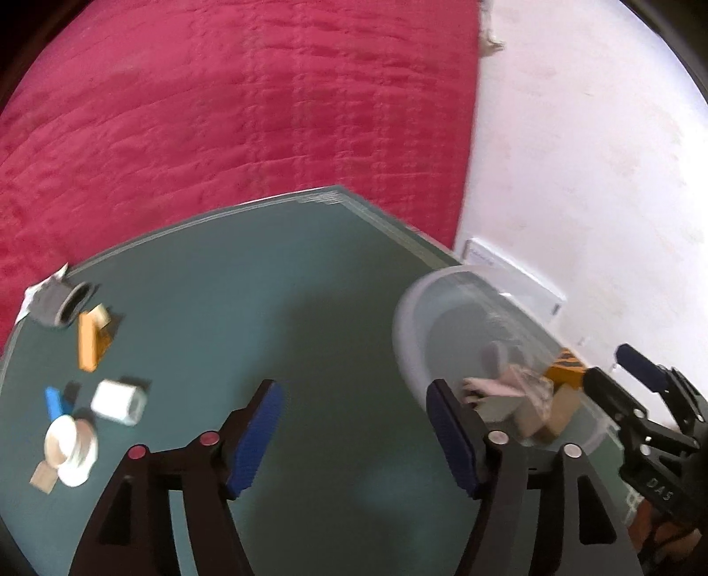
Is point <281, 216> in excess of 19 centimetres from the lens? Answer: Yes.
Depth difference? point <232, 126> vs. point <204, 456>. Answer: The camera's distance to point <232, 126> is greater than its distance to point <204, 456> by 33 centimetres.
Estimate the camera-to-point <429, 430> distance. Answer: Looking through the camera, point <429, 430> is about 18 centimetres away.
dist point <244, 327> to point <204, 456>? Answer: distance from point <244, 327> to point <204, 456> is roughly 20 centimetres
